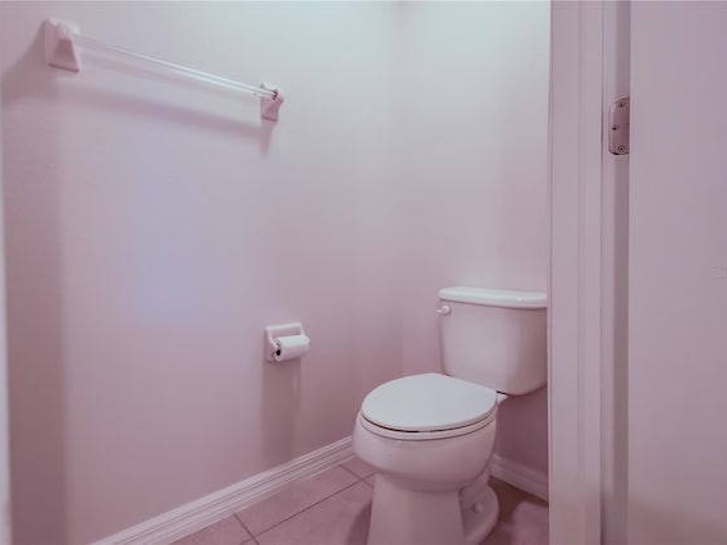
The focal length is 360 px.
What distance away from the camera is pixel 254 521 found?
1.18 meters

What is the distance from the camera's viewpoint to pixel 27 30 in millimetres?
871

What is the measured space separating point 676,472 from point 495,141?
120 centimetres

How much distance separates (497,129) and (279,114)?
83 centimetres

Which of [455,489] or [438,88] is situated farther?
[438,88]

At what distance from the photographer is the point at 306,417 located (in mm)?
1434

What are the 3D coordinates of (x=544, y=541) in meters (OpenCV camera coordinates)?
(0.55, 0.81, 1.11)

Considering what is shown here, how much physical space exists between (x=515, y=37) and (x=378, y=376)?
4.83 ft

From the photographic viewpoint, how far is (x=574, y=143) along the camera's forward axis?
0.61m

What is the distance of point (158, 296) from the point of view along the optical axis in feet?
3.52

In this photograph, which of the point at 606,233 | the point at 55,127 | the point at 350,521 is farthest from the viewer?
the point at 350,521

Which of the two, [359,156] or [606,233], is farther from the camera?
[359,156]

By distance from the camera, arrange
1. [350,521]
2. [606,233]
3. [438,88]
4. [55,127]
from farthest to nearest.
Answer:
[438,88] → [350,521] → [55,127] → [606,233]

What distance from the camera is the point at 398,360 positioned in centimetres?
177

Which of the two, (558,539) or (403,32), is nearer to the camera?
(558,539)

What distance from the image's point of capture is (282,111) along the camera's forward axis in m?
1.33

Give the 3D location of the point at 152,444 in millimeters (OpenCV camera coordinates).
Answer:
(-635, 518, 1070)

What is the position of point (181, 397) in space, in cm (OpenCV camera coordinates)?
(-58, 39, 112)

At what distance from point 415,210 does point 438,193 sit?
141 millimetres

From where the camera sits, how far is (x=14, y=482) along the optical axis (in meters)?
0.87

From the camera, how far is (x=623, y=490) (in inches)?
22.8

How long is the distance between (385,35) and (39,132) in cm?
141

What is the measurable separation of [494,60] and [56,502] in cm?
199
